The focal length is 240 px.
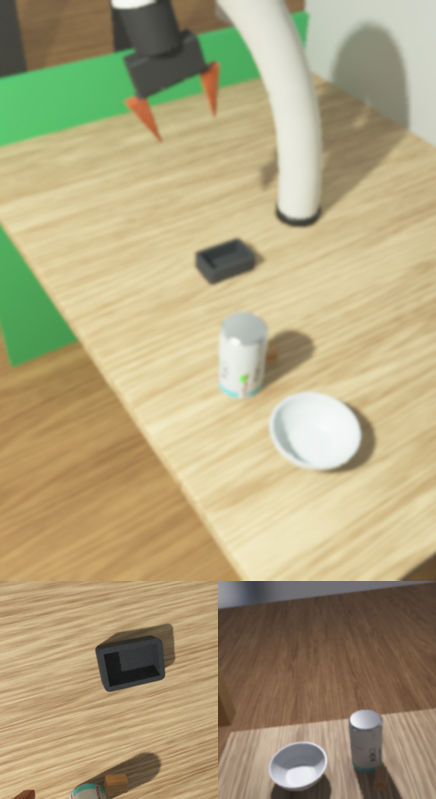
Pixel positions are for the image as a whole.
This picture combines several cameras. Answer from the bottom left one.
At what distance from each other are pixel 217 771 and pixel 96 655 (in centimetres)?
36.8

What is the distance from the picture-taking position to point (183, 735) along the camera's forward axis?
0.439 meters

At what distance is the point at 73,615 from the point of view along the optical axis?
0.333 meters

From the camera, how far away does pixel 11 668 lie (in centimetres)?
34.5

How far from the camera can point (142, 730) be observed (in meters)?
0.419

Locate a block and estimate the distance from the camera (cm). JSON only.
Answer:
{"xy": [116, 784], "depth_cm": 41.6}

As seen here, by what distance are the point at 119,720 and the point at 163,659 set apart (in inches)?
5.11

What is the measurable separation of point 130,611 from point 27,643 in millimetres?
150

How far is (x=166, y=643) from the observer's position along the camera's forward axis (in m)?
0.369

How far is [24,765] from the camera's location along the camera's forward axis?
15.84 inches

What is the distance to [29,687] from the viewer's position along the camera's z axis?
1.175 feet

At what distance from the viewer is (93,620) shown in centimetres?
33.9

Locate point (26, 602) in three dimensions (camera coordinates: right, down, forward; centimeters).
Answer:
(-10.4, -11.3, 31.9)

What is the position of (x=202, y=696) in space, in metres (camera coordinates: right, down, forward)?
(0.170, 0.012, 0.416)

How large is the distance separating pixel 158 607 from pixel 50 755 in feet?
0.962

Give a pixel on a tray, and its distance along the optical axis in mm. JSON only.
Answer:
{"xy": [130, 662], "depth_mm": 368}
